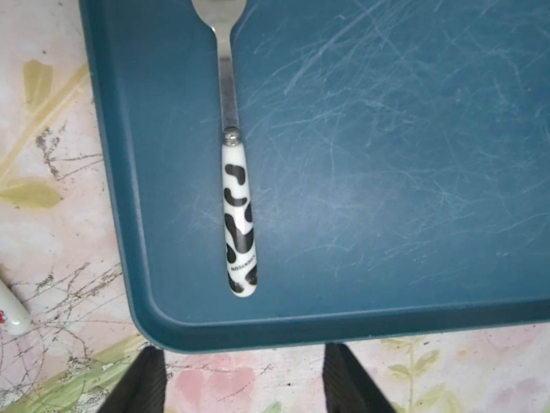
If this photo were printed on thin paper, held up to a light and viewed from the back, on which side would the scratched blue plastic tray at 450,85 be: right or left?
Left
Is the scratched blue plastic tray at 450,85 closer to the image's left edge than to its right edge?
No
